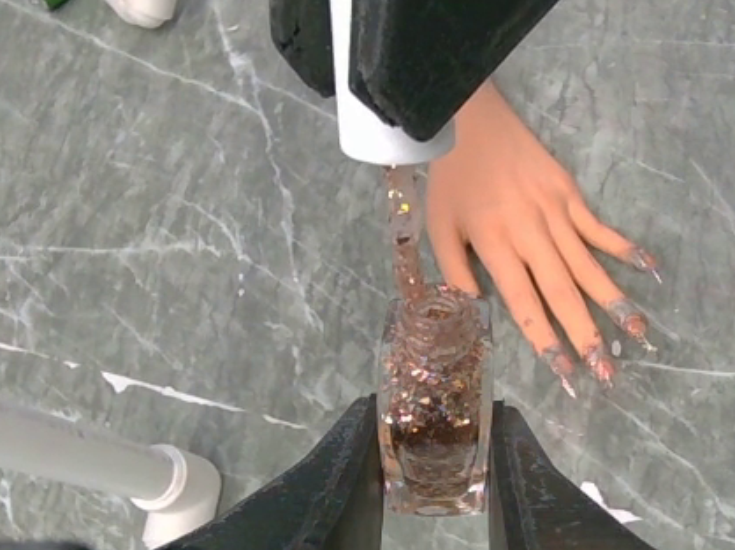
[request] Does the glitter bottle come in narrower than 4 cm?
[reply] yes
[request] i want the glitter bottle at 436,327 where the white cap at 375,143 is. how far left/right, up/down and forward/back in camera terms? In centimeters, please. Positive means right and down and forward.
[reply] [-0.6, -2.4, -3.8]
